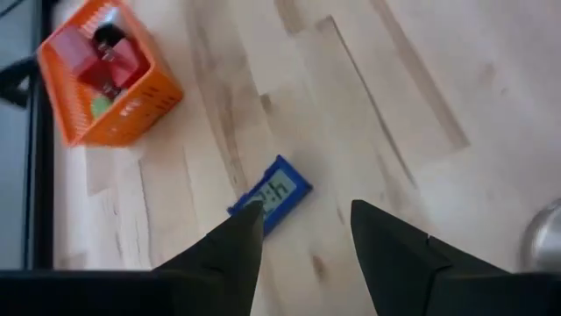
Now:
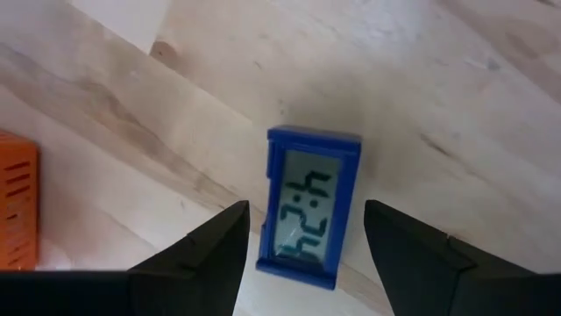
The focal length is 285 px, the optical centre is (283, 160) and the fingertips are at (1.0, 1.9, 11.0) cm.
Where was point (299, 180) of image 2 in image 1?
[274, 184]
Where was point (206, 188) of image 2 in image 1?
[235, 164]
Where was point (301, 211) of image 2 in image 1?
[265, 198]
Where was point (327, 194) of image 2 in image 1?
[281, 198]
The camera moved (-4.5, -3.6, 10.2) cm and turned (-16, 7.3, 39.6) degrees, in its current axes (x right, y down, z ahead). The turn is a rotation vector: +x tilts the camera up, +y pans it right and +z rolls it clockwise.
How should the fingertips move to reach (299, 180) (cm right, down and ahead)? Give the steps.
Same point in image 1: (274, 184)
Lens distortion: small
Corrected for the turn = (274, 184) rotated by (16, -7.3, -39.6) degrees = (231, 122)
Disparity in x = 231 - 299 = -68 px
Pixels from centre = 231 - 283 = -52 px
Depth = (focal length * move right - pixels from centre * move ahead) / disparity = (285 * (-4.5) - (-52) * 10.2) / (-68) = (-1282.5 - (-530.4)) / (-68) = -752.1 / (-68) = 11.1 cm
Right of the camera = (x - centre x) * depth / focal length = (299 - 283) * 11.1 / 285 = 0.6 cm
Down from the camera = (y - centre y) * depth / focal length = (180 - 160) * 11.1 / 285 = 0.8 cm
From the fingertips = (right, down, depth) - fingertips = (0.6, 0.8, 11.1) - (1.0, 1.9, 11.0) = (-0.4, -1.1, 0.1) cm
Would the fingertips close on that exact spot? maybe
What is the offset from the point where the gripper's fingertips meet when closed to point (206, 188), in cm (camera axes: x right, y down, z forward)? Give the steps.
Same point in image 1: (235, 164)
Lens distortion: small
Corrected for the turn = (235, 164) rotated by (16, -7.3, -39.6) degrees = (185, 132)
Disparity in y = 132 - 188 = -56 px
Pixels from centre = 132 - 160 = -28 px
Depth = (focal length * move down - pixels from centre * move ahead) / disparity = (285 * (-3.6) - (-28) * 10.2) / (-56) = (-1026 - (-285.6)) / (-56) = -740.4 / (-56) = 13.2 cm
Right of the camera = (x - centre x) * depth / focal length = (206 - 283) * 13.2 / 285 = -3.6 cm
Down from the camera = (y - centre y) * depth / focal length = (188 - 160) * 13.2 / 285 = 1.3 cm
From the fingertips = (right, down, depth) - fingertips = (-3.6, 1.3, 13.2) - (1.0, 1.9, 11.0) = (-4.6, -0.6, 2.2) cm
Would the fingertips close on that exact spot? no
